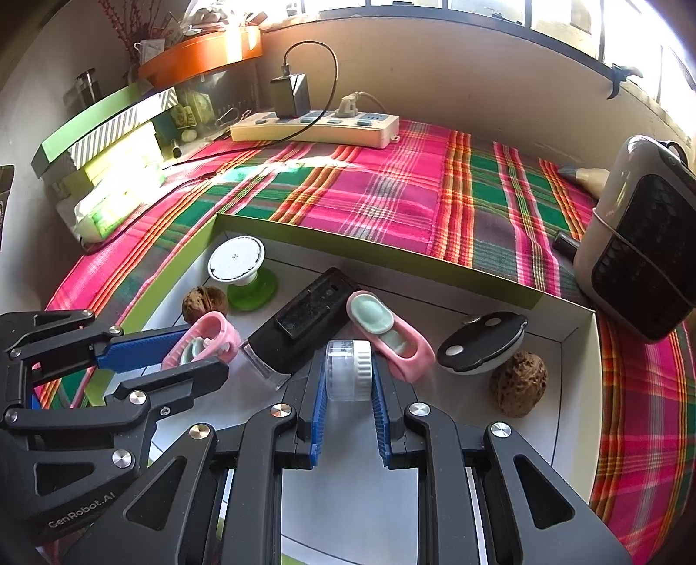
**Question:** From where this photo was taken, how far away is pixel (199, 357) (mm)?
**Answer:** 113

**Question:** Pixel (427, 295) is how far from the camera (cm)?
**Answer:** 14.3

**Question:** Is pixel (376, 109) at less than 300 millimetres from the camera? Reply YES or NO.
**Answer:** NO.

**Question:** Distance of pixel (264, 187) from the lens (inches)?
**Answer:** 9.6

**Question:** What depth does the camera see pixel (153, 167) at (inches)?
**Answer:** 10.5

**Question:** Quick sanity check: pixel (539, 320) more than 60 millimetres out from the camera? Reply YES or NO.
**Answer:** YES.

